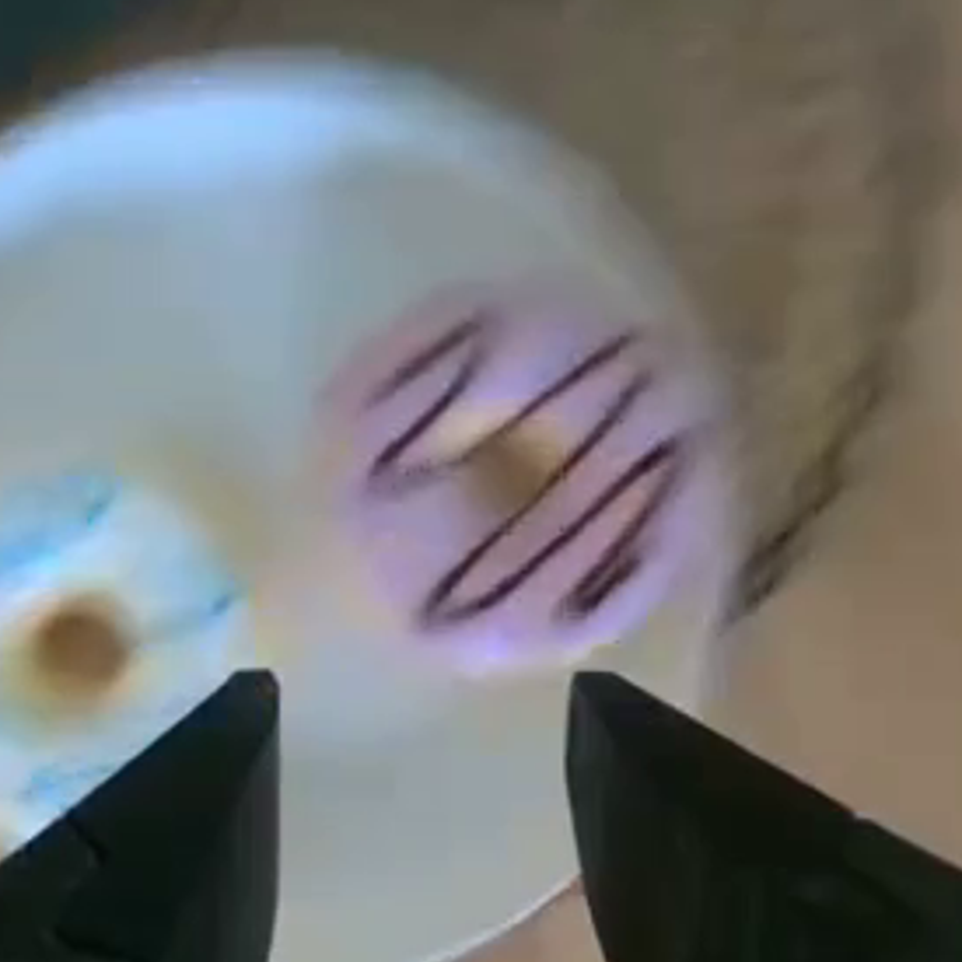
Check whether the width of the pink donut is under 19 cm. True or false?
true

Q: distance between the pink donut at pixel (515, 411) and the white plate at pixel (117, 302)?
about 9.7 cm

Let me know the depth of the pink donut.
about 23.8 cm

